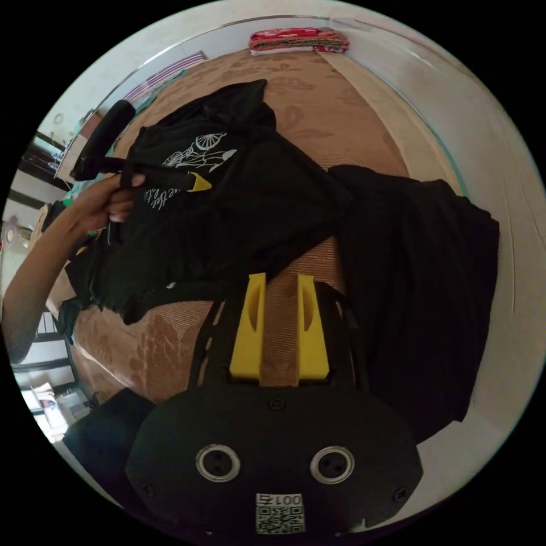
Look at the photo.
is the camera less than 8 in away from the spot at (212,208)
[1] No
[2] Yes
1

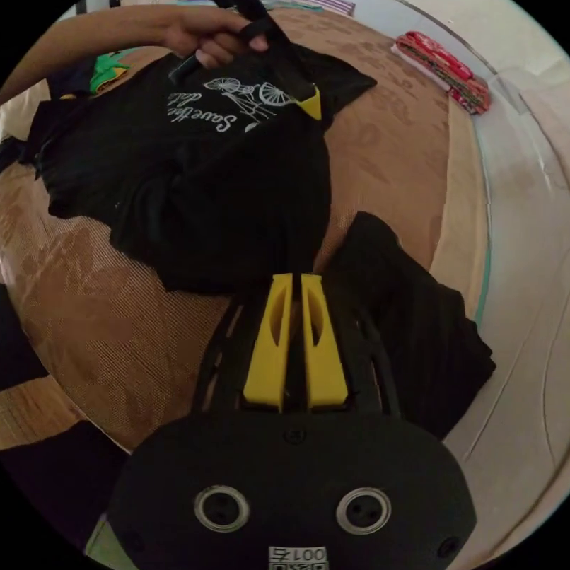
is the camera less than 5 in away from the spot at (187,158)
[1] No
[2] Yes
1

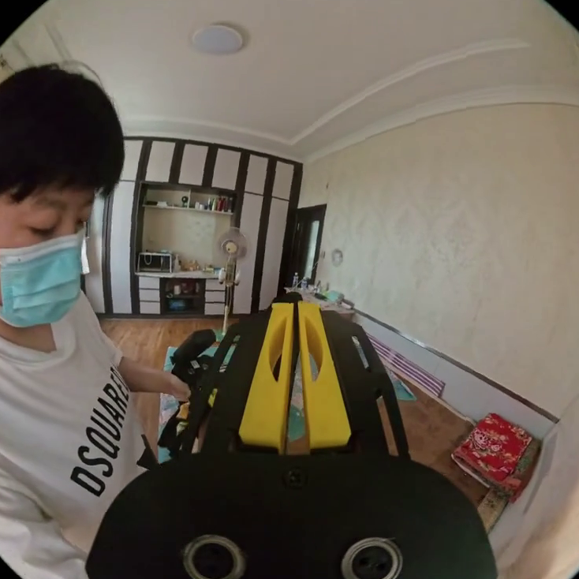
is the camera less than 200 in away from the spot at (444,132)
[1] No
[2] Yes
2

